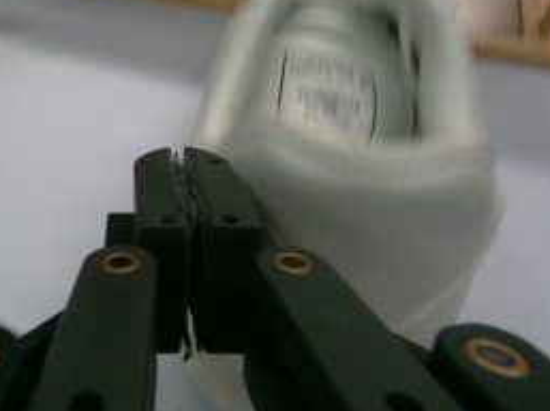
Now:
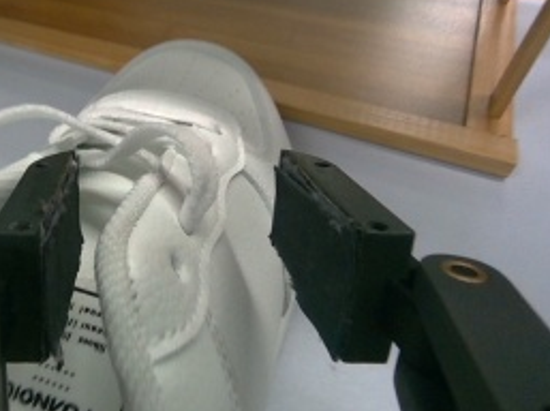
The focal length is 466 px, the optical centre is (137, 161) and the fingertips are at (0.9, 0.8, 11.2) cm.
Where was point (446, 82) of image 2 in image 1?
[500, 15]
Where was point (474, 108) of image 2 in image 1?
[527, 26]
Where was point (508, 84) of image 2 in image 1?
out of view
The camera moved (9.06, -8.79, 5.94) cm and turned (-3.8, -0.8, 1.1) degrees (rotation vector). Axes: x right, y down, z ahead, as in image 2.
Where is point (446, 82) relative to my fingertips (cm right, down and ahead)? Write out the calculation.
Same point in image 1: (500, 15)
Lens distortion: small
Without the rotation = (500, 15) rotated by (3.8, 0.8, -1.1) degrees = (516, -29)
Shift in y = -29 - 82 = -111 px
Pixels from centre = -29 - 161 = -190 px
Depth = (focal length * move down - pixels from centre * move ahead) / shift = (466 * (-8.79) - (-190) * 5.94) / (-111) = (-4096.14 - (-1128.6)) / (-111) = -2967.54 / (-111) = 26.7 cm
Right of the camera ~ 17.9 cm
Down from the camera ~ -4.6 cm
Offset = (right, down, depth) - fingertips = (17.9, -4.6, 26.7) - (0.9, 0.8, 11.2) = (17.0, -5.4, 15.5) cm
Would the fingertips close on that exact spot? no
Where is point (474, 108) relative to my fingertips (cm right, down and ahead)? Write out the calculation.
Same point in image 1: (527, 26)
Lens distortion: small
Without the rotation = (527, 26) rotated by (3.8, 0.8, -1.1) degrees = (544, -18)
Shift in y = -18 - 108 = -126 px
Pixels from centre = -18 - 161 = -179 px
Depth = (focal length * move down - pixels from centre * move ahead) / shift = (466 * (-8.79) - (-179) * 5.94) / (-126) = (-4096.14 - (-1063.26)) / (-126) = -3032.88 / (-126) = 24.1 cm
Right of the camera ~ 17.6 cm
Down from the camera ~ -2.8 cm
Offset = (right, down, depth) - fingertips = (17.6, -2.8, 24.1) - (0.9, 0.8, 11.2) = (16.7, -3.6, 12.9) cm
Would the fingertips close on that exact spot? no
